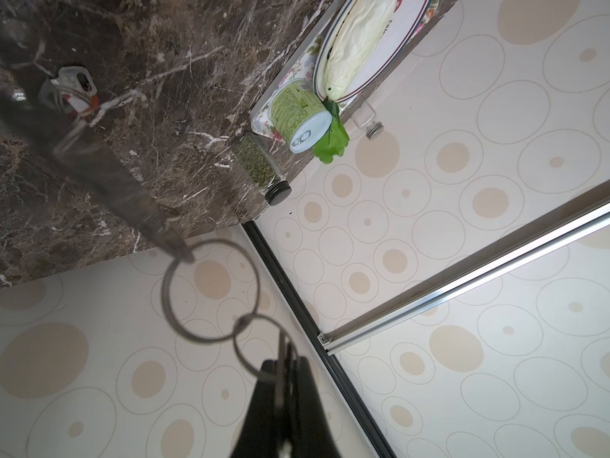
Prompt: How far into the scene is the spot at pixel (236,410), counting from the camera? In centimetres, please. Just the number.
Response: 53.1

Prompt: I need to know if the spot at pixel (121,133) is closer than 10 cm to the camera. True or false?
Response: false

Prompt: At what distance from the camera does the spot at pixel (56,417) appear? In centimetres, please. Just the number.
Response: 34.6

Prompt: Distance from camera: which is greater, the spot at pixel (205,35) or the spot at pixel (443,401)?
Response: spot at pixel (443,401)

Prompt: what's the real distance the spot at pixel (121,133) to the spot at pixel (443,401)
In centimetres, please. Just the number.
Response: 82.4

